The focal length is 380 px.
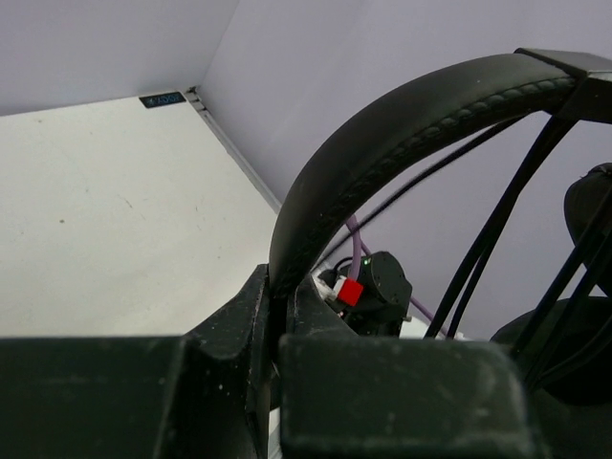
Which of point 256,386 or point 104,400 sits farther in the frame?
point 256,386

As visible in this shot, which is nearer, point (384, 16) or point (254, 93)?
point (384, 16)

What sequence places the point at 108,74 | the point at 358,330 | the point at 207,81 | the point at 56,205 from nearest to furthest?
the point at 358,330 → the point at 56,205 → the point at 108,74 → the point at 207,81

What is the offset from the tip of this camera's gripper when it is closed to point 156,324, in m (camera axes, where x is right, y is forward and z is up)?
(-0.225, 0.454, -0.131)

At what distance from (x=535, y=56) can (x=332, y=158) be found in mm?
54

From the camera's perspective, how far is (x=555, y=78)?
8.0 cm

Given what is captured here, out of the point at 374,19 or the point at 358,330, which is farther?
the point at 374,19

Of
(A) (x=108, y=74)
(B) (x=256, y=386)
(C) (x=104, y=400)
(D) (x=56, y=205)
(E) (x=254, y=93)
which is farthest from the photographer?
(E) (x=254, y=93)

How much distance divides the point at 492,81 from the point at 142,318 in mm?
615

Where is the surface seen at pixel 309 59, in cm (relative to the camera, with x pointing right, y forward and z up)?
(2.1, 74.3, 34.5)

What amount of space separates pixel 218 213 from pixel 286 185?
0.664 ft

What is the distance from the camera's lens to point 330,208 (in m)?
0.091

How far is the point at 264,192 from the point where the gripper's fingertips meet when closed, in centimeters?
76.4

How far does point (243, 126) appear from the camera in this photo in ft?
2.997

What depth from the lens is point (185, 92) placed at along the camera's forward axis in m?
0.921

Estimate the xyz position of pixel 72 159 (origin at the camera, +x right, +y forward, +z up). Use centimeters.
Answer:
(-40.3, 66.2, 13.2)

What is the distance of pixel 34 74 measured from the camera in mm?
615

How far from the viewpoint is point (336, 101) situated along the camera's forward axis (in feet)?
2.446

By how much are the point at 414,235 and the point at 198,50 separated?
61.9 centimetres

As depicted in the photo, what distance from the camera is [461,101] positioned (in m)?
0.081

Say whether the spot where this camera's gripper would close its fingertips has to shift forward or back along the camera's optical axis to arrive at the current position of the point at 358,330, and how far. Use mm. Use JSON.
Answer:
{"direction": "forward", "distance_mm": 258}

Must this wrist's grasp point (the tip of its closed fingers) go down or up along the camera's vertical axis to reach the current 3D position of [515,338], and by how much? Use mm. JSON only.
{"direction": "down", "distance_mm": 35}

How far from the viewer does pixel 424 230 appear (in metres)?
0.748

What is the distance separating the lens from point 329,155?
98 millimetres

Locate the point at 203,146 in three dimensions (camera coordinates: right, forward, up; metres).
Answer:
(-0.215, 0.844, 0.194)

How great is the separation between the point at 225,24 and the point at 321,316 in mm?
878

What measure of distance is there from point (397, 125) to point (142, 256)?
24.99 inches
